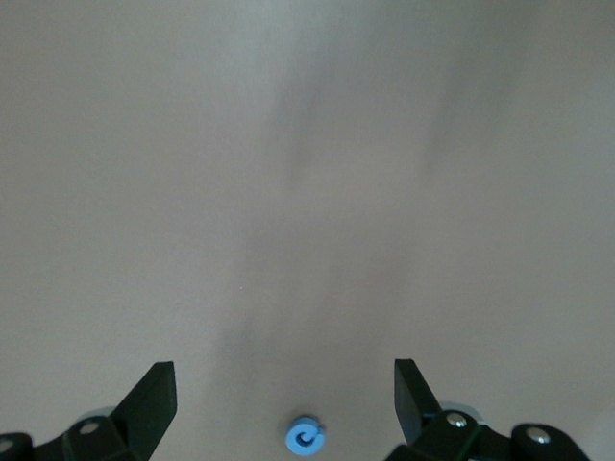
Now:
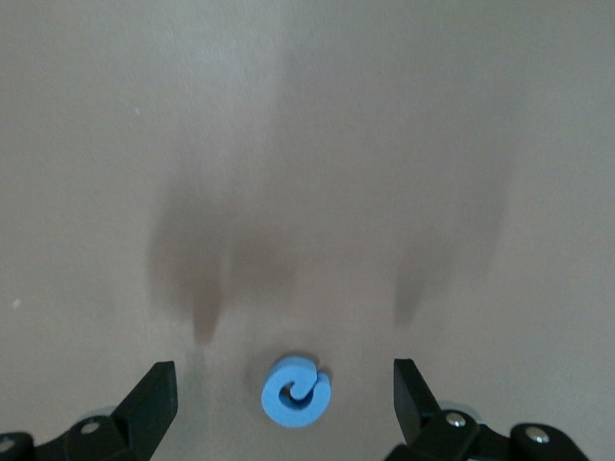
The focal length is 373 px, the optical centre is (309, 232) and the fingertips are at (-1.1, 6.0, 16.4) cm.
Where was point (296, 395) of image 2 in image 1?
[305, 439]
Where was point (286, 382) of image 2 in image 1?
[299, 432]
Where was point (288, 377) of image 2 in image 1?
[300, 430]
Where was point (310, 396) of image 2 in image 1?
[313, 439]
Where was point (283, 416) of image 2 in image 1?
[298, 450]
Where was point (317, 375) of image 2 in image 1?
[317, 428]
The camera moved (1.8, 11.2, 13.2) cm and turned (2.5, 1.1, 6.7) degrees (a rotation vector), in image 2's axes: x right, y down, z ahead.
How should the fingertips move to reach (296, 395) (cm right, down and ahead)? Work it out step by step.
Same point in image 1: (305, 439)
Lens distortion: small
Without the rotation = (305, 439) rotated by (-2.5, -1.1, -6.7) degrees = (323, 460)
Parallax in y = 460 - 395 = 65 px
Pixels from centre = 460 - 232 = 228 px
Depth = (focal length × move down - pixels from centre × move ahead) / parallax = (373 × 11.2 - 228 × 13.2) / 65 = (4177.6 - 3009.6) / 65 = 1168 / 65 = 18.0 cm
Right of the camera = (x - centre x) × depth / focal length = (296 - 309) × 18.0 / 373 = -0.6 cm
Down from the camera = (y - centre y) × depth / focal length = (395 - 232) × 18.0 / 373 = 7.9 cm
Offset = (right, down, depth) - fingertips = (-0.6, 7.9, 18.0) - (-1.1, 6.0, 16.4) = (0.5, 1.9, 1.6) cm
If I closed now, would that point be between the fingertips? no
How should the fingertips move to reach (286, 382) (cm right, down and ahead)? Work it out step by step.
Same point in image 1: (299, 432)
Lens distortion: small
Without the rotation = (299, 432) rotated by (-2.5, -1.1, -6.7) degrees = (316, 454)
Parallax in y = 454 - 382 = 72 px
Pixels from centre = 454 - 232 = 222 px
Depth = (focal length × move down - pixels from centre × move ahead) / parallax = (373 × 11.2 - 222 × 13.2) / 72 = (4177.6 - 2930.4) / 72 = 1247.2 / 72 = 17.3 cm
Right of the camera = (x - centre x) × depth / focal length = (286 - 309) × 17.3 / 373 = -1.1 cm
Down from the camera = (y - centre y) × depth / focal length = (382 - 232) × 17.3 / 373 = 7.0 cm
Offset = (right, down, depth) - fingertips = (-1.1, 7.0, 17.3) - (-1.1, 6.0, 16.4) = (0.0, 1.0, 0.9) cm
If I closed now, would that point be between the fingertips? maybe
